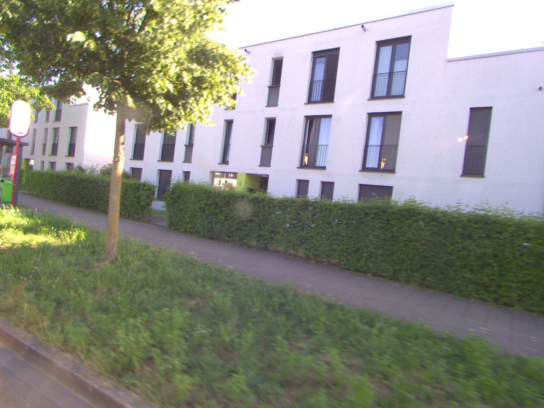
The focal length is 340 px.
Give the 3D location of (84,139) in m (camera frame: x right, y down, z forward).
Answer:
(-14.56, -4.82, 26.76)

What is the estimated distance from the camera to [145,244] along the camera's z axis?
7.71 metres

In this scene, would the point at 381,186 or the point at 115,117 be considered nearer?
the point at 115,117

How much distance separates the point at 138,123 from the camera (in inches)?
217

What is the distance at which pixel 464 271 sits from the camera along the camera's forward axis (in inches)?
243

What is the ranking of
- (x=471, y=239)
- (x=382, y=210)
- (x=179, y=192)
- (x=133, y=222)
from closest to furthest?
(x=471, y=239)
(x=382, y=210)
(x=179, y=192)
(x=133, y=222)

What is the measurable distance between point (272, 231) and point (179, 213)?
12.7 ft

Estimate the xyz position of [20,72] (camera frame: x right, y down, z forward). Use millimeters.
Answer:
(-3656, -1839, 5069)

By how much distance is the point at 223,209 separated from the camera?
32.9 ft

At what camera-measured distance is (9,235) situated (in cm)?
747

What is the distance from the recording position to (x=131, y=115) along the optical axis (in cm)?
511

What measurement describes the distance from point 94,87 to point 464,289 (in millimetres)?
6776

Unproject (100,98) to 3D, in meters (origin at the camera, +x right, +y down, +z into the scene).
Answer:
(-2.33, -1.38, 4.69)

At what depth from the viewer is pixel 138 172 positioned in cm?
2282

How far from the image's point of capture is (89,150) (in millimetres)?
27017

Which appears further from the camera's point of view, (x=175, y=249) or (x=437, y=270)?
(x=175, y=249)

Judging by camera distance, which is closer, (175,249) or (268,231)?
(175,249)

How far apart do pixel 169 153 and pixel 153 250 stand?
14.8 m

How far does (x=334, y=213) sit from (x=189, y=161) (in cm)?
1386

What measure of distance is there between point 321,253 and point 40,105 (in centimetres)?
2569

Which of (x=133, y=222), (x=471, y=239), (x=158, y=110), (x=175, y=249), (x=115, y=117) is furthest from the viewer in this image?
(x=133, y=222)

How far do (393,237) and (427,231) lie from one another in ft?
2.31

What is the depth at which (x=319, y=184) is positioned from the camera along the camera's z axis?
14.8m
